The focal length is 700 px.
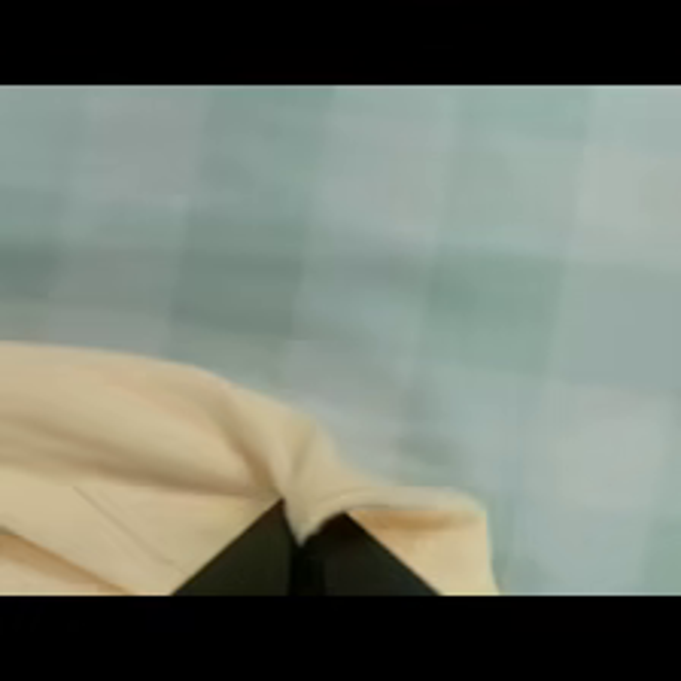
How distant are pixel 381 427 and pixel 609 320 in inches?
3.05

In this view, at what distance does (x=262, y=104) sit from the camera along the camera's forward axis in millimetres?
225

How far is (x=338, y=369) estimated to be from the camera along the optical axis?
0.726 ft

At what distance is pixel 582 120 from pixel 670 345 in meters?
0.075

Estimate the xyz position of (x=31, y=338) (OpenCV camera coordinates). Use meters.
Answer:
(-0.086, -0.013, 0.228)

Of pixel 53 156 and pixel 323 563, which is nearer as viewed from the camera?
pixel 323 563

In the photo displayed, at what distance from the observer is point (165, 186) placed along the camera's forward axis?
0.226 m

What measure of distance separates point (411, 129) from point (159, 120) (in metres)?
0.081

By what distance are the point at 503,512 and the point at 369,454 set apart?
4.5cm

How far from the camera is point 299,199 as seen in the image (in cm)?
22.3

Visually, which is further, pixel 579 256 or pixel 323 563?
pixel 579 256

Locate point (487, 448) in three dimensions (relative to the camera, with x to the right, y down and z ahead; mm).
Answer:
(60, 22, 217)

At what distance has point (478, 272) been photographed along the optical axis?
21.9 centimetres

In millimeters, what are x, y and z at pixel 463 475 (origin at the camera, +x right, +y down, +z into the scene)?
(53, 30, 218)

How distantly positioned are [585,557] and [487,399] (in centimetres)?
5.6

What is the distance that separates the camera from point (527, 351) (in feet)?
0.713

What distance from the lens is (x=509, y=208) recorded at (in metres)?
0.218

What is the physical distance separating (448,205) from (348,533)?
113 millimetres

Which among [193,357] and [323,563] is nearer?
[323,563]

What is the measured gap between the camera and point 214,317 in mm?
224

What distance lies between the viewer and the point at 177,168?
0.742ft
